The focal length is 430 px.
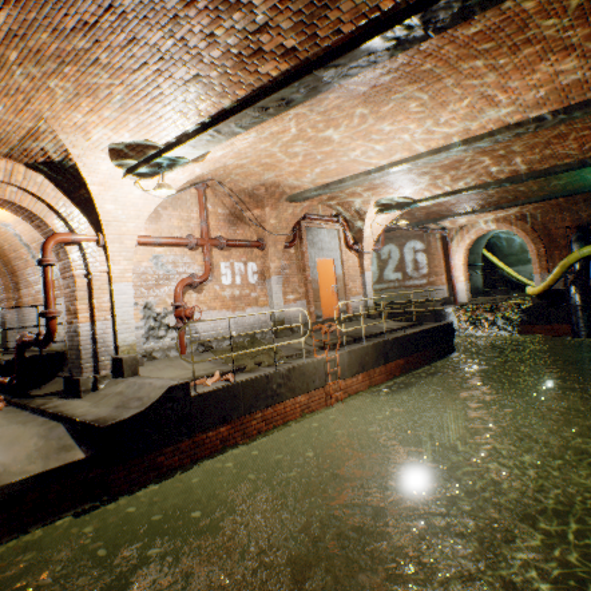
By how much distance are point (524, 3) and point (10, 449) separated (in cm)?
906

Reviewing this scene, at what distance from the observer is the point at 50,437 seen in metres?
6.71

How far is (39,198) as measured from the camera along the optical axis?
792cm

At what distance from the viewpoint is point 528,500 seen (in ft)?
45.3

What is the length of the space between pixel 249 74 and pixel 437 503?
12595 millimetres

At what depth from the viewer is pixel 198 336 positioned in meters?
10.7

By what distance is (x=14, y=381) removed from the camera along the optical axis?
938 cm

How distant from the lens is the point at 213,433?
8070 millimetres

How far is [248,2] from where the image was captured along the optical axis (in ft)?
14.1

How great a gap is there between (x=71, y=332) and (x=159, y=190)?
11.8 feet

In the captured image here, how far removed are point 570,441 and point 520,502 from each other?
5.64 m

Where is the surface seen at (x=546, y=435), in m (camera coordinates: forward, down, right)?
(18.62, 5.59, 9.98)

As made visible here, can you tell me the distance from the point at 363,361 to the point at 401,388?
2476mm

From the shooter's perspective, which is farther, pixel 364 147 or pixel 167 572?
pixel 364 147

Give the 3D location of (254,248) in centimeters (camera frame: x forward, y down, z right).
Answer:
(1254, -142, -126)

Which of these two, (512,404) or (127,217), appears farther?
(512,404)

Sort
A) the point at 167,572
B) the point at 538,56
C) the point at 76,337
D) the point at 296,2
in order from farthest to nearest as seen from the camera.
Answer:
the point at 76,337 > the point at 167,572 > the point at 538,56 > the point at 296,2

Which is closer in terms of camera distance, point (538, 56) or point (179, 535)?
point (538, 56)

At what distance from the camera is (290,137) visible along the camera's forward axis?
846 cm

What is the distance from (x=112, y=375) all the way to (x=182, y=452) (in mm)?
2415

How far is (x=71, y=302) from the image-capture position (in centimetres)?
863

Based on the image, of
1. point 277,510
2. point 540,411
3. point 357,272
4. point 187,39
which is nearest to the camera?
point 187,39

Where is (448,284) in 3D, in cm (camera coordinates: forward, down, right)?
(2450, -68, 828)
